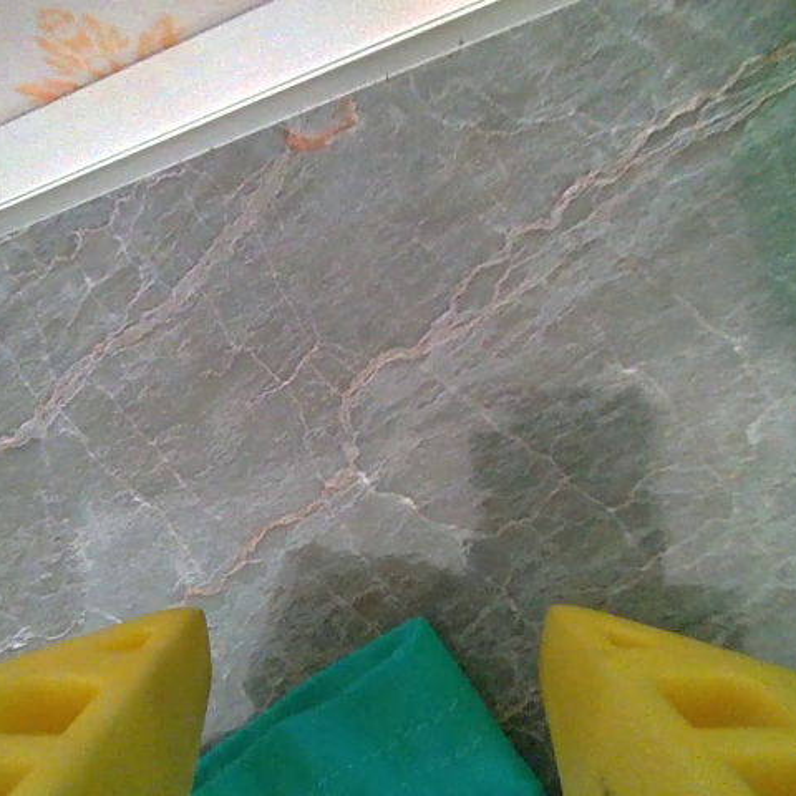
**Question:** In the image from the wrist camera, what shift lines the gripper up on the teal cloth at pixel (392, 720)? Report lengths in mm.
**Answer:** 3 to the right, then 16 down

